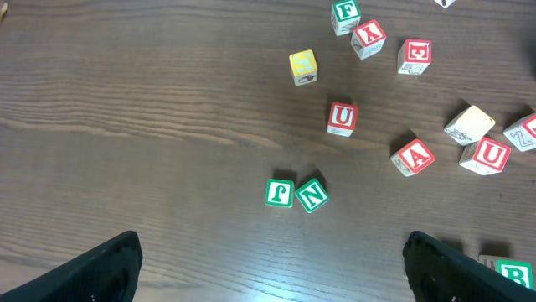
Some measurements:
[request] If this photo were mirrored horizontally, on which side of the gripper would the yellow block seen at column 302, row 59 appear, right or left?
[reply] left
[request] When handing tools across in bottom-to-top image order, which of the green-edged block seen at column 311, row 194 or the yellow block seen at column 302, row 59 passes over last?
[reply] the yellow block
